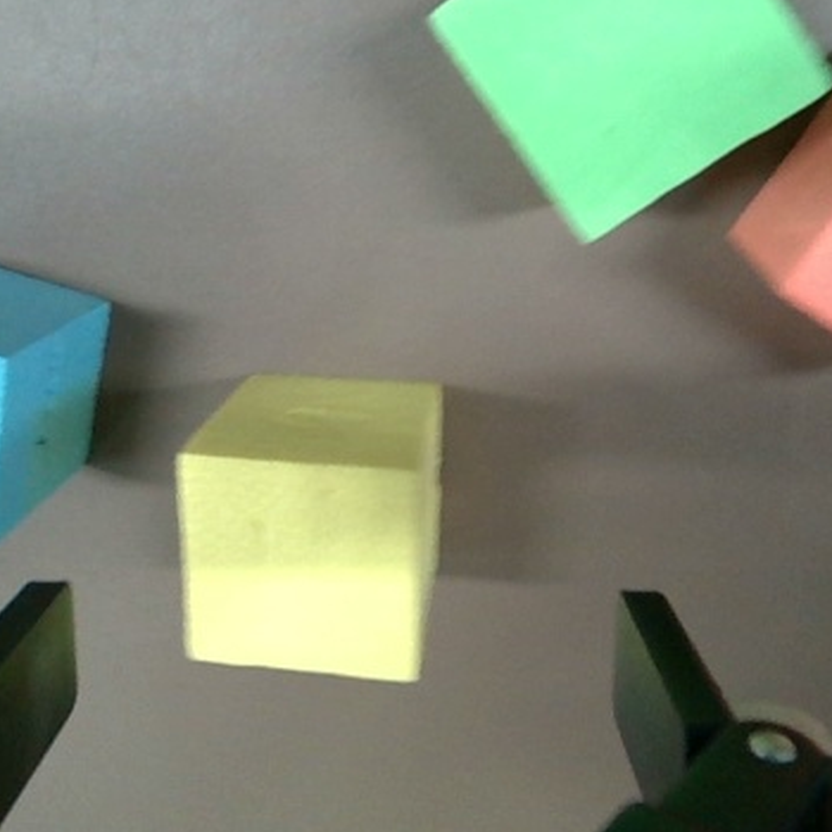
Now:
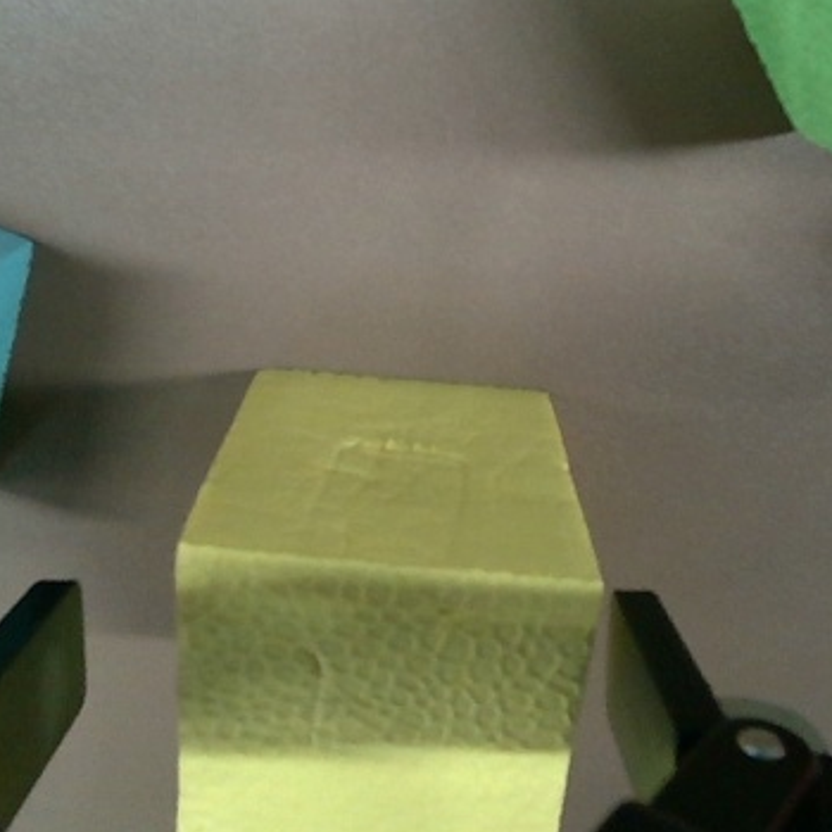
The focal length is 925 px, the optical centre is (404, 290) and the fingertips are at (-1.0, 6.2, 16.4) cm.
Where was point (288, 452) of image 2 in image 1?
[257, 414]
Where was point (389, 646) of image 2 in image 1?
[303, 513]
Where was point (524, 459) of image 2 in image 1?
[403, 416]
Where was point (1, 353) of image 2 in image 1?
[93, 368]
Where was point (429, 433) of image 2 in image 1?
[348, 405]
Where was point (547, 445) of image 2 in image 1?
[422, 409]
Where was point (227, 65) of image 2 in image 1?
[219, 185]
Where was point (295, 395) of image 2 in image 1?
[270, 387]
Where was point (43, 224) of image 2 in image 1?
[116, 290]
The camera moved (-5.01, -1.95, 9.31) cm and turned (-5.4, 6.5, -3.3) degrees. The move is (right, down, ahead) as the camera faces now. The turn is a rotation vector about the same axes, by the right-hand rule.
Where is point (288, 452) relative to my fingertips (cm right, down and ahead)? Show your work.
Match in image 1: (257, 414)
Lens distortion: small
With the camera's turn undone = (257, 414) rotated by (5.4, -6.5, 3.3) degrees = (144, 316)
Parallax in x = 144 - 288 = -144 px
Pixels from centre = 144 - 404 = -260 px
Depth = (focal length · move right - pixels from centre · move ahead) / parallax = (925 · (-5.01) - (-260) · 9.31) / (-144) = (-4634.25 - (-2420.6)) / (-144) = -2213.65 / (-144) = 15.4 cm
Right of the camera = (x - centre x) · depth / focal length = (288 - 404) · 15.4 / 925 = -1.9 cm
Down from the camera = (y - centre y) · depth / focal length = (452 - 290) · 15.4 / 925 = 2.7 cm
From the fingertips = (right, down, depth) - fingertips = (-1.9, 2.7, 15.4) - (-1.0, 6.2, 16.4) = (-0.9, -3.5, -1.0) cm
Between the fingers? no
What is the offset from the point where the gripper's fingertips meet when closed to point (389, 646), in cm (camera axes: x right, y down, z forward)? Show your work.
Match in image 1: (303, 513)
Lens distortion: small
With the camera's turn undone = (303, 513) rotated by (5.4, -6.5, 3.3) degrees = (187, 417)
Parallax in y = 417 - 646 = -229 px
Pixels from centre = 417 - 290 = 127 px
Depth = (focal length · move down - pixels from centre · move ahead) / parallax = (925 · (-1.95) - 127 · 9.31) / (-229) = (-1803.75 - 1182.37) / (-229) = -2986.12 / (-229) = 13.0 cm
Right of the camera = (x - centre x) · depth / focal length = (389 - 404) · 13.0 / 925 = -0.2 cm
Down from the camera = (y - centre y) · depth / focal length = (646 - 290) · 13.0 / 925 = 5.0 cm
From the fingertips = (right, down, depth) - fingertips = (-0.2, 5.0, 13.0) - (-1.0, 6.2, 16.4) = (0.8, -1.2, -3.4) cm
Between the fingers? maybe
